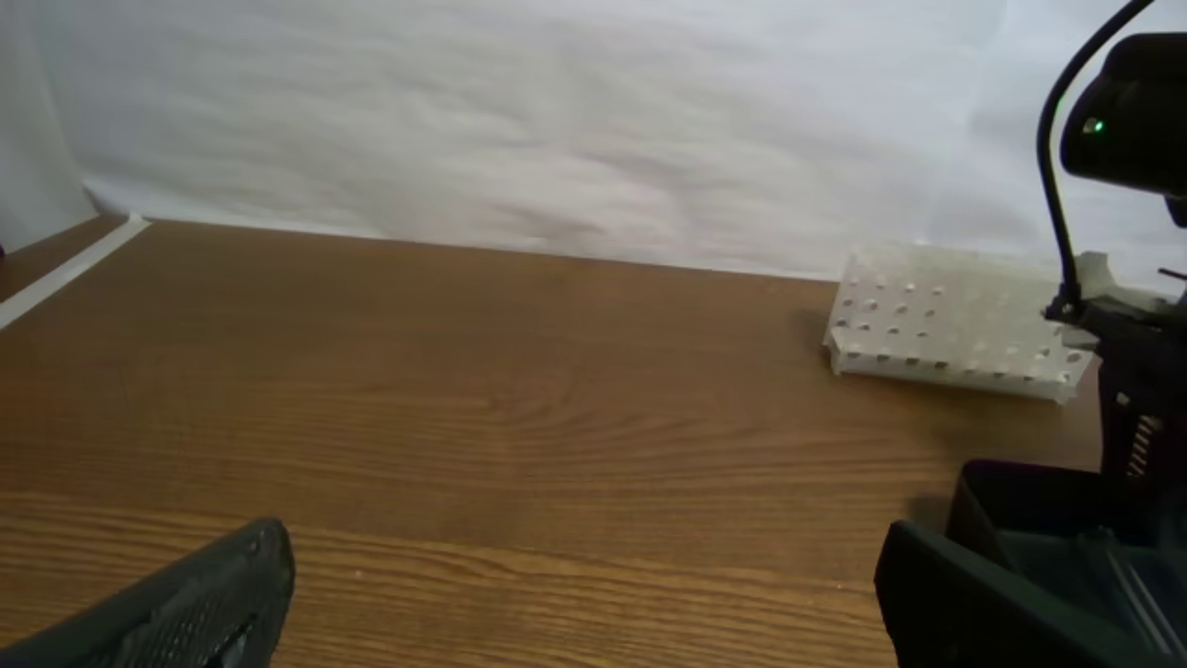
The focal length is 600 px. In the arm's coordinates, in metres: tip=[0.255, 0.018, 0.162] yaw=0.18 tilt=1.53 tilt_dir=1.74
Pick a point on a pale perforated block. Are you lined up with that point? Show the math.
Pale perforated block: at (956, 320)
Spot straight below the gripper: below the picture
Error right in the picture: about 0.266 m
Error up in the picture: about 0.342 m
Picture right, in the arm's axes = (cos(yaw), sin(yaw)) = (cos(0.18), sin(0.18)) = (0.984, 0.179)
Picture up, in the arm's axes = (-sin(yaw), cos(yaw)) = (-0.179, 0.984)
Move = error right * picture right + error up * picture up = 0.266 * (0.984, 0.179) + 0.342 * (-0.179, 0.984) = (0.201, 0.384) m
Goal = tip + move = (0.255, 0.018) + (0.201, 0.384) = (0.456, 0.402) m
Length of the move = sqrt(0.201^2 + 0.384^2) = 0.433 m
Lined up (within 0.02 m)? 0.433 >= 0.02, so no
